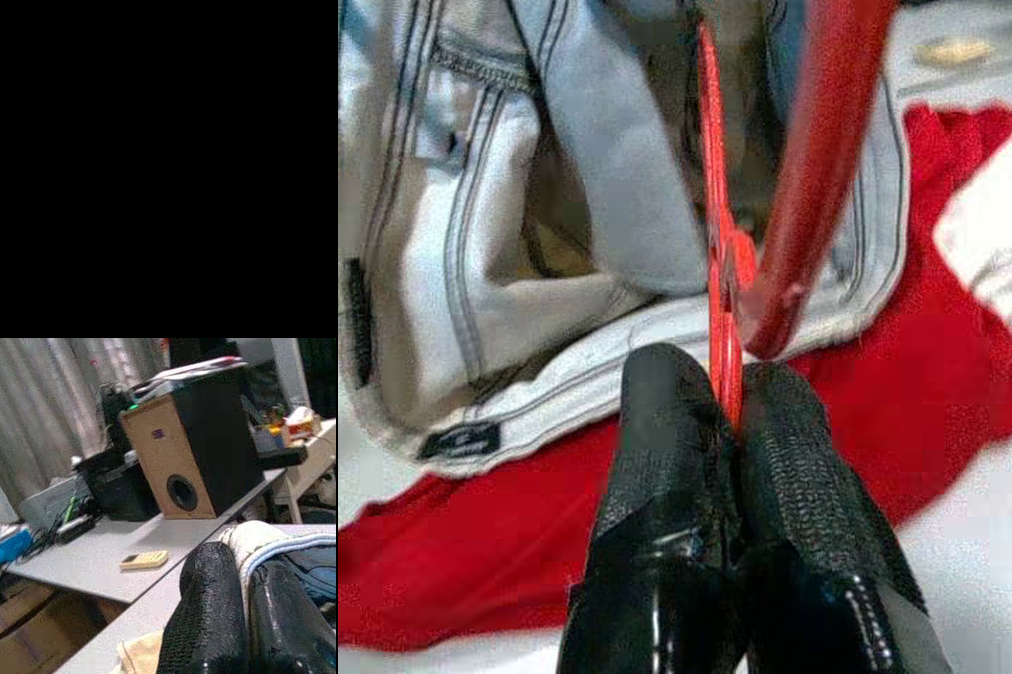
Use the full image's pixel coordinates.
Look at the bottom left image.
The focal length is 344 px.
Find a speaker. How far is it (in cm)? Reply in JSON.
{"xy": [189, 457], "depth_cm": 83.7}
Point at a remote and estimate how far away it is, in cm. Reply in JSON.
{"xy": [144, 559], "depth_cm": 78.3}
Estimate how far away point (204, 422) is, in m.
0.839
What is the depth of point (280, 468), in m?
1.065
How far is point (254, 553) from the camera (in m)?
0.083
